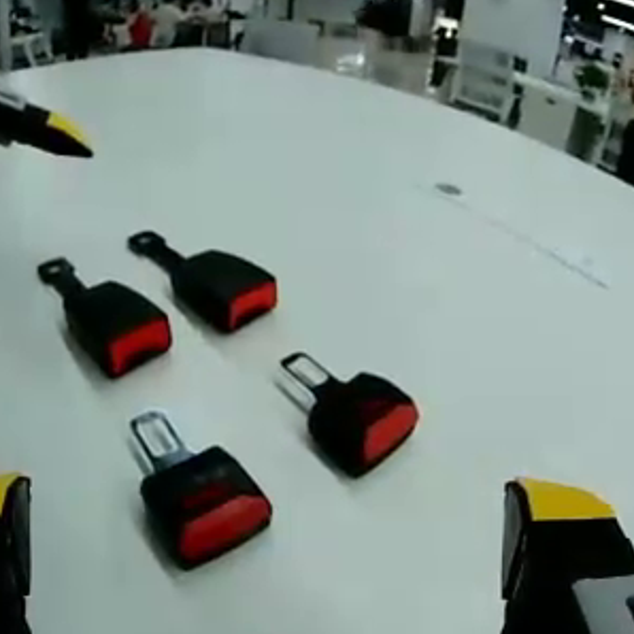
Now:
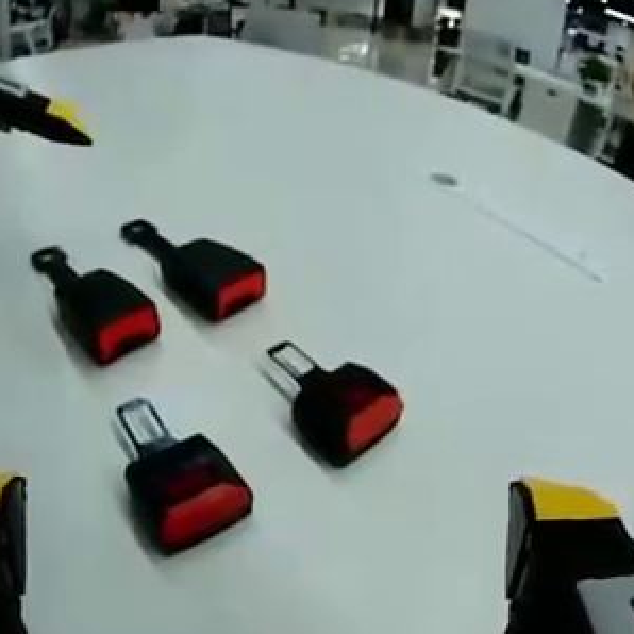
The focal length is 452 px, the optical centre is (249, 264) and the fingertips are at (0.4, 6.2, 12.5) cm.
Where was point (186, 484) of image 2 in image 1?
[203, 497]
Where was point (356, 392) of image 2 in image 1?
[372, 402]
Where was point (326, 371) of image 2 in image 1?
[341, 381]
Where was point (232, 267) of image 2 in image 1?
[243, 278]
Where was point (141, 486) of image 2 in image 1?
[157, 500]
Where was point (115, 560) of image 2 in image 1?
[132, 576]
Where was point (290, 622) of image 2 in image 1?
out of view
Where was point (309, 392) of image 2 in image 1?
[325, 403]
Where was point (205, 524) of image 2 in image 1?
[223, 537]
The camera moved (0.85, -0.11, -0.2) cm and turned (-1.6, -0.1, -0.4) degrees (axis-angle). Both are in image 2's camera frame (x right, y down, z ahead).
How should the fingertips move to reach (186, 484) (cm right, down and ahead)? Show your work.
Same point in image 1: (203, 497)
Lens distortion: too large to triangulate
Depth ≈ 18.8 cm
Right of the camera ≈ -2.9 cm
Down from the camera ≈ 10.1 cm
From the fingertips = (right, down, depth) − fingertips = (-2.9, 10.1, 18.8) − (0.4, 6.2, 12.5) = (-3.3, 3.9, 6.3) cm
If I closed now, would that point be between the fingertips? no
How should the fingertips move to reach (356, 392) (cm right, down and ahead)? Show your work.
Same point in image 1: (372, 402)
Lens distortion: too large to triangulate
Depth ≈ 23.3 cm
Right of the camera ≈ 5.8 cm
Down from the camera ≈ 6.9 cm
From the fingertips = (right, down, depth) − fingertips = (5.8, 6.9, 23.3) − (0.4, 6.2, 12.5) = (5.4, 0.7, 10.8) cm
If I closed now, would that point be between the fingertips? no
